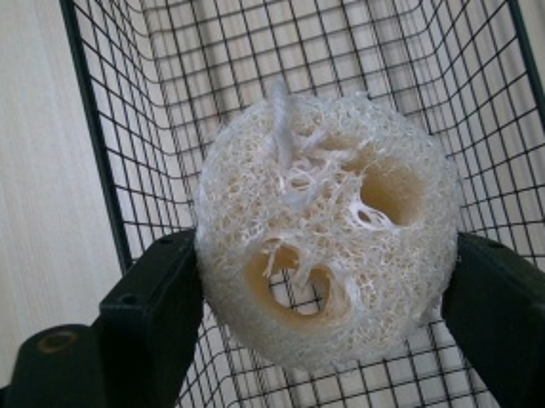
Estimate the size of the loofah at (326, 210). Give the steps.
Real size ≈ 5.6 cm
Opposite edges: (311, 370), (338, 99)
Size in the image = √((338 − 311)² + (370 − 99)²) = 272 px
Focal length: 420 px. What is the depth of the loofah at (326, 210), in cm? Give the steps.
Distance = focal length × real size / size in the image = 420 × 5.6 / 272 = 8.6 cm
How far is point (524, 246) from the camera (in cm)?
20.9
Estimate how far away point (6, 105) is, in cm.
22.3
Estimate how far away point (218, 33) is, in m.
0.218
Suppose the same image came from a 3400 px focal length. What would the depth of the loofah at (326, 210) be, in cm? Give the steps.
Distance = focal length × real size / size in the image = 3400 × 5.6 / 272 = 70.0 cm
